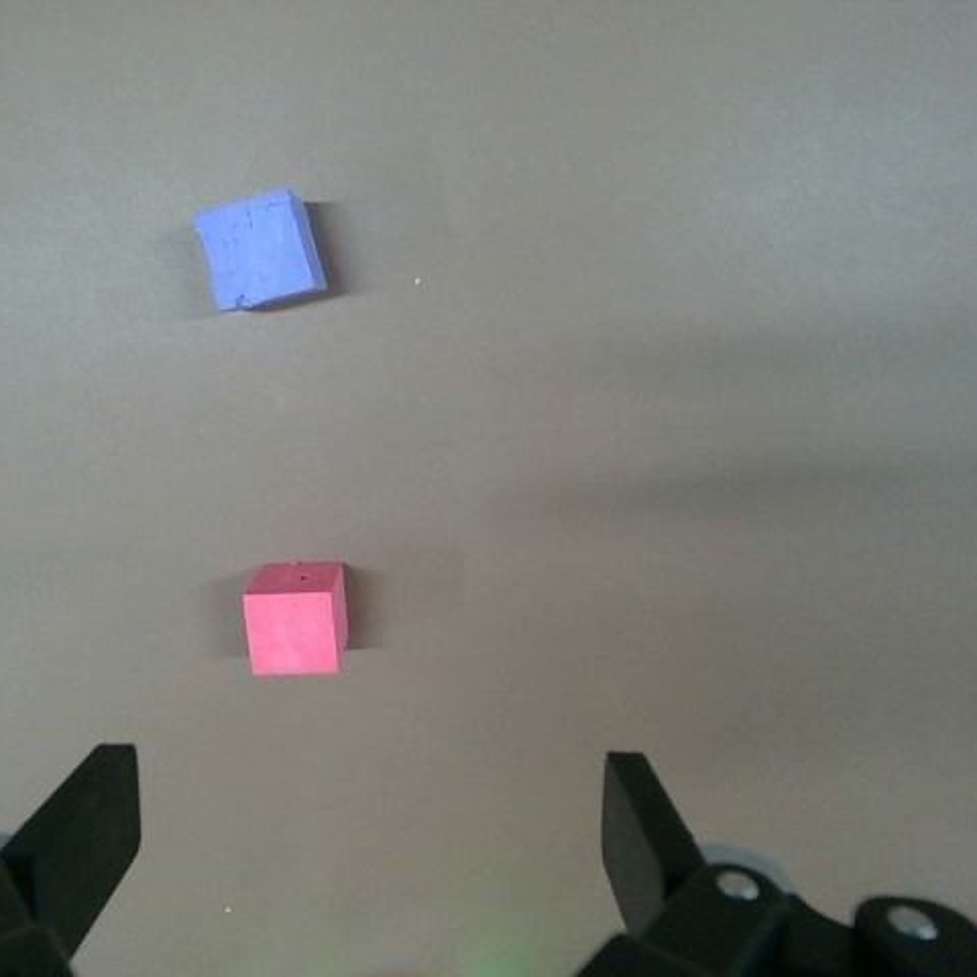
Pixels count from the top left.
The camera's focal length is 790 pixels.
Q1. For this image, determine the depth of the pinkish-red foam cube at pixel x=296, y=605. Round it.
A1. 53 centimetres

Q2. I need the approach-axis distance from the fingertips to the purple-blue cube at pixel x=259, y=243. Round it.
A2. 32 centimetres

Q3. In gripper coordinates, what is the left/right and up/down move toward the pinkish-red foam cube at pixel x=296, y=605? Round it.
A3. 7 centimetres left; 4 centimetres down

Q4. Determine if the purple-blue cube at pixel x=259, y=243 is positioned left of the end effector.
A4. yes

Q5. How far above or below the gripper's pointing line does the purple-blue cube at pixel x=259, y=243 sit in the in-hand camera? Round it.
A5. 19 centimetres up

